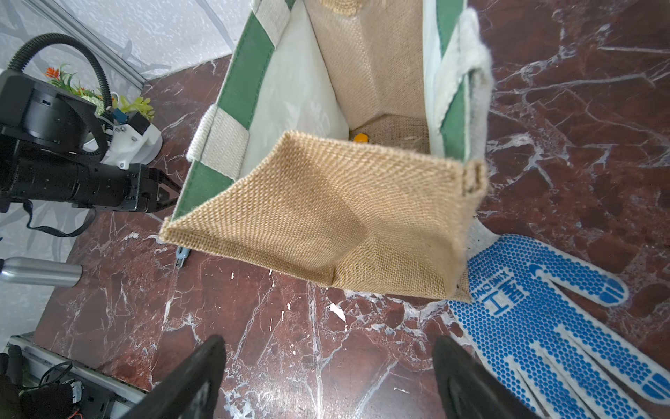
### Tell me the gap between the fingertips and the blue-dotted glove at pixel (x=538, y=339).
26.2 cm.

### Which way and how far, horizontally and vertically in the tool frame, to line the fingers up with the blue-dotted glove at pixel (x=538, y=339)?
21.0 cm right, then 12.4 cm down.

